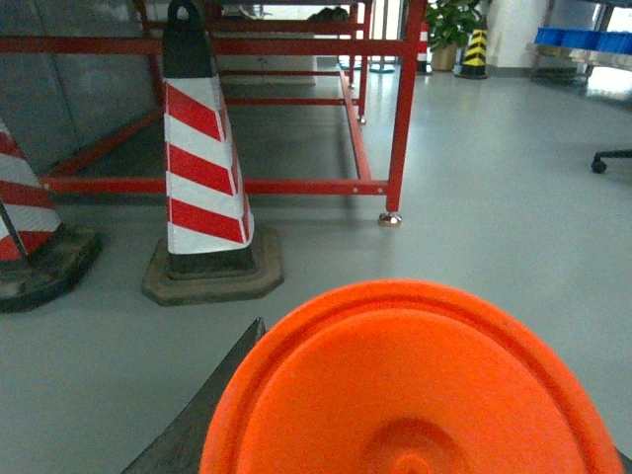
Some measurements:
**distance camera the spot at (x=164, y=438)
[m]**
It's roughly 0.078 metres from the lens.

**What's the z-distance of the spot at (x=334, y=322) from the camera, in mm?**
That's 72 millimetres.

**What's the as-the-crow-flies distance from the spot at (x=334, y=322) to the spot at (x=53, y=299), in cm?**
approx 115.6 centimetres

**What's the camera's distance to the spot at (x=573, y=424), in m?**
0.064 metres, roughly.

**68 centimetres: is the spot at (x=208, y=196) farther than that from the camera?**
yes

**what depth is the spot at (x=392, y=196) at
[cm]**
Estimated at 131.1 centimetres.

